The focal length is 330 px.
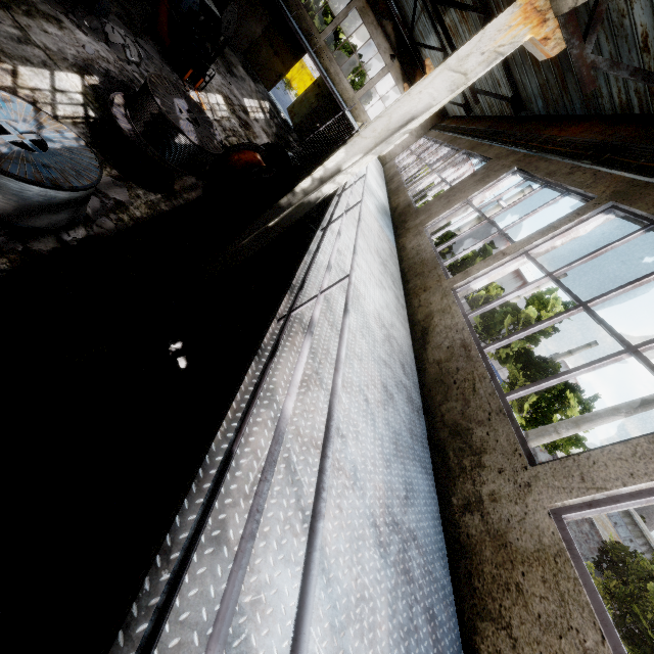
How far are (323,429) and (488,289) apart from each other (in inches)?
2460

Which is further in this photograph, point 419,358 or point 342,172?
point 342,172

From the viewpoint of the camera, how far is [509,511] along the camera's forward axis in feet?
9.26

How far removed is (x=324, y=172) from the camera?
5652mm

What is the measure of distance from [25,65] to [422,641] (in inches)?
446

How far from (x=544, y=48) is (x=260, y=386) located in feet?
19.8

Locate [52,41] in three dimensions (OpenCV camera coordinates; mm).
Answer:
(-6663, -6936, 7941)

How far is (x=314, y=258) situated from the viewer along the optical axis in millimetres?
3299

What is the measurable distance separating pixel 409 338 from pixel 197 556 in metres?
4.80

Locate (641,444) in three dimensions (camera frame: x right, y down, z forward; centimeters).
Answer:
(249, 93, 260)

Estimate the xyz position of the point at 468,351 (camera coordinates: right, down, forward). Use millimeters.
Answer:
(1980, 336, 4574)

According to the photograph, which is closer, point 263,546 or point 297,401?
point 263,546

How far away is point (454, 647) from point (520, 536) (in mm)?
935

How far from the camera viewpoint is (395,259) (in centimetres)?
861

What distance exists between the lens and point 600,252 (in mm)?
4527

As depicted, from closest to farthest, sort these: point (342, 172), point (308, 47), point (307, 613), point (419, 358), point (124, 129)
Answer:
point (307, 613) → point (419, 358) → point (342, 172) → point (124, 129) → point (308, 47)

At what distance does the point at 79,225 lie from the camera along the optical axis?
5953 millimetres

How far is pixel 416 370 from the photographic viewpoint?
16.3ft

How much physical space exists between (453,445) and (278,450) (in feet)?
9.87

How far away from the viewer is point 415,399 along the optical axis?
168 inches

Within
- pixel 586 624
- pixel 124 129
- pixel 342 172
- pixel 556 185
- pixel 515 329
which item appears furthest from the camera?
pixel 515 329

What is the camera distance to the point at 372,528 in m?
2.17

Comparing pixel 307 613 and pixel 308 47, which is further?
pixel 308 47
